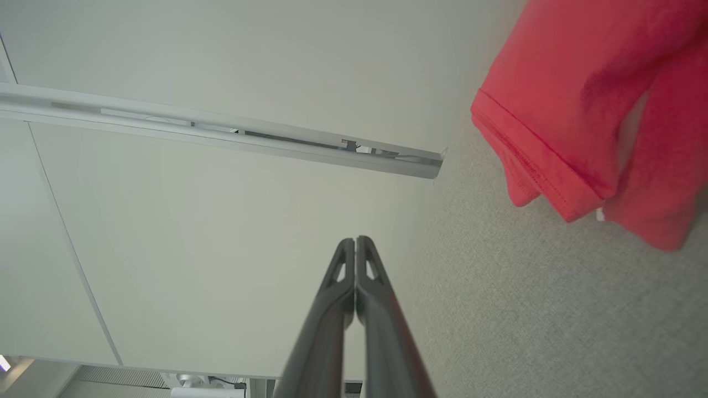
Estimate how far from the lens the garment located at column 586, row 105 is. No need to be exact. 11 cm
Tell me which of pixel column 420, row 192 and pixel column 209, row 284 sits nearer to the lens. Pixel column 420, row 192
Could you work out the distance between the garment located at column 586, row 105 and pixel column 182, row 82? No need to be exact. 74 cm
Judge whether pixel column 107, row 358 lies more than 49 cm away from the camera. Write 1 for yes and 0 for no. 1
